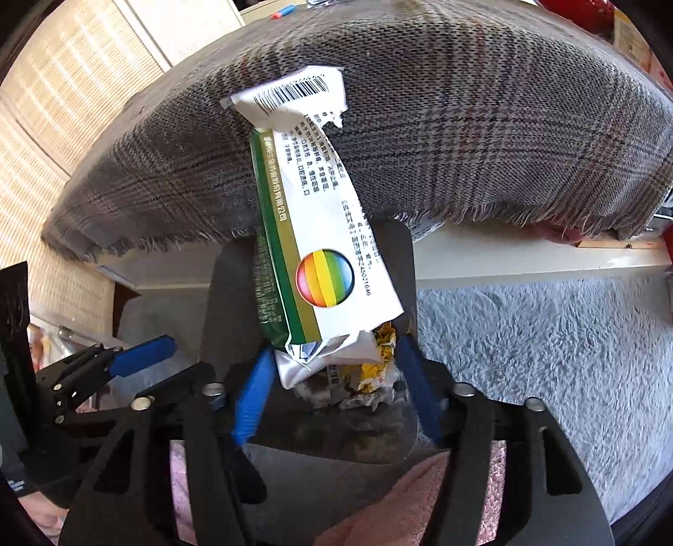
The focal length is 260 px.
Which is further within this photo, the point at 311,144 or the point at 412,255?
the point at 412,255

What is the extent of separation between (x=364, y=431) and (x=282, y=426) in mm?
61

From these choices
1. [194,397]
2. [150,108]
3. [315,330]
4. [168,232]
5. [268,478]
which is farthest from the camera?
[268,478]

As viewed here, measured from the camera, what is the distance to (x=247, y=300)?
22.1 centimetres

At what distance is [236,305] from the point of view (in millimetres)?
222

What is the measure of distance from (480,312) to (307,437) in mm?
334

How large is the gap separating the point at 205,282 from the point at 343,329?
464 millimetres

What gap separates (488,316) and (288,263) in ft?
1.26

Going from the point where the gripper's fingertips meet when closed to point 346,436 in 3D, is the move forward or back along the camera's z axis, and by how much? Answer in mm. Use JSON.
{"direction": "forward", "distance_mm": 24}

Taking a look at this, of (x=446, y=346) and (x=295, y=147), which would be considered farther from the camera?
(x=446, y=346)

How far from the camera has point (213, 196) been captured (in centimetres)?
19.3

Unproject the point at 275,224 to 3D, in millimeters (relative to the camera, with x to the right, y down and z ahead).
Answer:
(-23, -20, 95)

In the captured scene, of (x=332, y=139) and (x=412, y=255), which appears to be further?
(x=412, y=255)

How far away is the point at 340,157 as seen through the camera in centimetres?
15.4

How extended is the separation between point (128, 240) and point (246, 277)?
208 millimetres

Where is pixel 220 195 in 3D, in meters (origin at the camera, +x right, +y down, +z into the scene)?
(-0.096, -0.067, 0.193)

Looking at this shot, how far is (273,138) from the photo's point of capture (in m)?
0.10

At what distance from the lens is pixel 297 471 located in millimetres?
339

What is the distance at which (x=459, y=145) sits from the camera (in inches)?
5.25

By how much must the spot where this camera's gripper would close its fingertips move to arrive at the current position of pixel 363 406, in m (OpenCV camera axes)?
(0.017, 0.052, 0.030)

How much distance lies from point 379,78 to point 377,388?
0.18 m

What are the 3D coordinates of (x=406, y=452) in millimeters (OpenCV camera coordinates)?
(47, 116, 137)

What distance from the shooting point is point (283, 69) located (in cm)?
9.8

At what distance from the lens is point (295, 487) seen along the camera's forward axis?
12.85 inches

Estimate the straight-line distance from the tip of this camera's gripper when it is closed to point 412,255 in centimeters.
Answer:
10.2

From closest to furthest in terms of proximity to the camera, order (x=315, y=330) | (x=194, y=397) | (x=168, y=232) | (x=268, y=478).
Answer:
(x=194, y=397) → (x=315, y=330) → (x=168, y=232) → (x=268, y=478)

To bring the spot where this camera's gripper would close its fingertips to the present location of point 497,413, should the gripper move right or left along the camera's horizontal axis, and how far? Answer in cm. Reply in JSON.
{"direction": "right", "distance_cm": 5.1}
